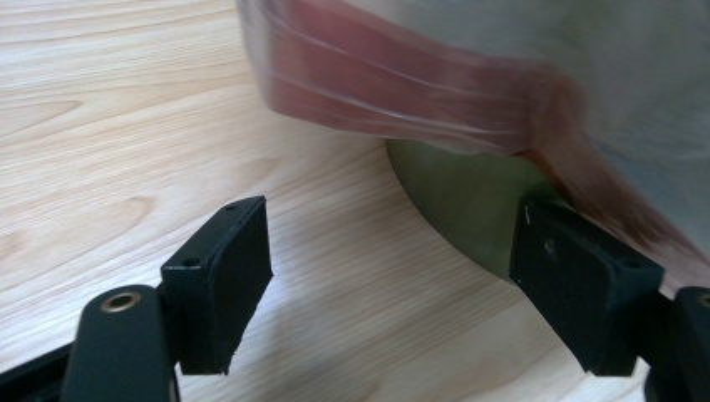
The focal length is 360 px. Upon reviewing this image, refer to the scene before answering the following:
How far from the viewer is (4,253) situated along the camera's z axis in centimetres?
12.3

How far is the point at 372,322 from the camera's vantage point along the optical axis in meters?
0.125

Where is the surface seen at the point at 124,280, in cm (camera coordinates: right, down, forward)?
(-7.8, 2.7, 12.3)

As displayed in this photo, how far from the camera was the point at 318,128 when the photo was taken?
0.553 ft

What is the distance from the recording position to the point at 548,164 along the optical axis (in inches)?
3.43

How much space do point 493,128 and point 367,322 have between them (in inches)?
2.93

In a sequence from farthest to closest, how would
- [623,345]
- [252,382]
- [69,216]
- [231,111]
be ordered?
[231,111] > [69,216] > [252,382] > [623,345]

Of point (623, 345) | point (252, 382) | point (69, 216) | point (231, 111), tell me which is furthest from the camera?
point (231, 111)

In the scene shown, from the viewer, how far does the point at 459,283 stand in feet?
0.444

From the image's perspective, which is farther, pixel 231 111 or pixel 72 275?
pixel 231 111

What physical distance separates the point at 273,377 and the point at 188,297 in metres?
0.060

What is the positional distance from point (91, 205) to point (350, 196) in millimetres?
99

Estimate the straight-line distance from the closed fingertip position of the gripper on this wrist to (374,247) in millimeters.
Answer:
28

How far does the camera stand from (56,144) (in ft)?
0.484

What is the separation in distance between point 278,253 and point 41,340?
76 mm

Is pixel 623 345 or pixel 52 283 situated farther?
pixel 52 283

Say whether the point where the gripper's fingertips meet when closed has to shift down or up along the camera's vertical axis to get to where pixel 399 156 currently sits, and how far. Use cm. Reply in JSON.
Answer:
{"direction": "up", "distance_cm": 2.6}

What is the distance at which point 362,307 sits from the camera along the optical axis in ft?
0.416

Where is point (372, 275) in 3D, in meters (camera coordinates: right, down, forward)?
(0.006, 0.027, 0.134)

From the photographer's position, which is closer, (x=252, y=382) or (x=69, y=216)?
(x=252, y=382)

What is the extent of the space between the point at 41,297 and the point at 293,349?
0.084 metres

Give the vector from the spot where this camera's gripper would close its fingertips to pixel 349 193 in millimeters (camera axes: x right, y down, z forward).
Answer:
(-12, -11, 38)

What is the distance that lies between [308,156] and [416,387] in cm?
9.9

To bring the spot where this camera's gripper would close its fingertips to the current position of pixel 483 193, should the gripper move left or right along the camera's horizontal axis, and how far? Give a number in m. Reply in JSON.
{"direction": "right", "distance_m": 0.030}

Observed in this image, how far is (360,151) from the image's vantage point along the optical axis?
16.4 cm

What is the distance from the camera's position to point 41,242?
0.414ft

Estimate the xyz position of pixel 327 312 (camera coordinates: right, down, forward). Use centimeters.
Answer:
(-1.0, 3.8, 12.5)
